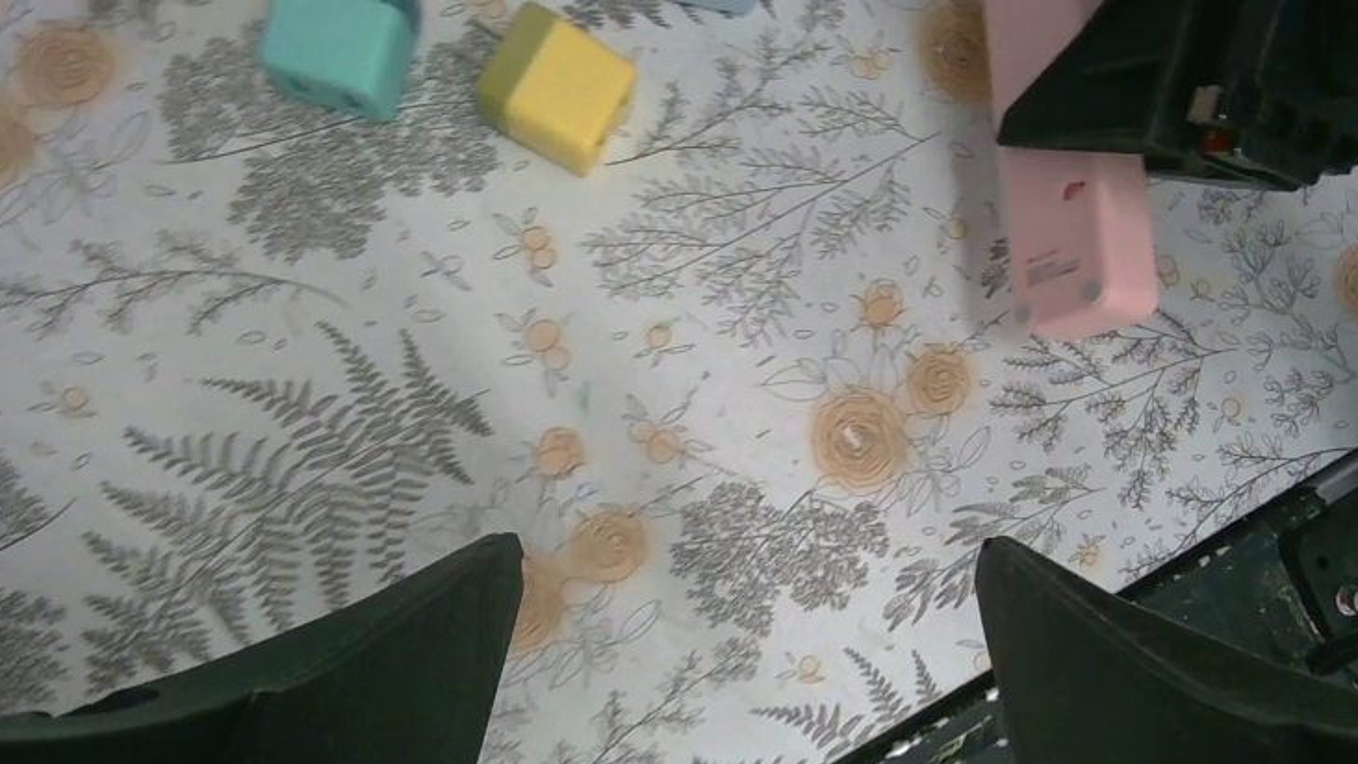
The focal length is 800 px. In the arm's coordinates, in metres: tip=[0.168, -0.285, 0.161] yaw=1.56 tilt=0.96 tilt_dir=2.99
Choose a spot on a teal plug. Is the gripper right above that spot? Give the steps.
Teal plug: pixel (334, 50)
Spot straight below the gripper: (674, 531)
Gap right in the picture: about -0.118 m
Gap up in the picture: about 0.160 m
Picture right, in the arm's axes = (cos(yaw), sin(yaw)) = (cos(1.56), sin(1.56)) = (0.011, 1.000)
Picture up, in the arm's axes = (-sin(yaw), cos(yaw)) = (-1.000, 0.011)
Move = gap right * picture right + gap up * picture up = -0.118 * (0.011, 1.000) + 0.160 * (-1.000, 0.011) = (-0.161, -0.116) m
Target = tip + move = (0.168, -0.285) + (-0.161, -0.116) = (0.007, -0.401) m
Distance to move = sqrt((-0.161)^2 + (-0.116)^2) = 0.198 m
Lined up (within 0.02 m)? 0.198 >= 0.02, so no
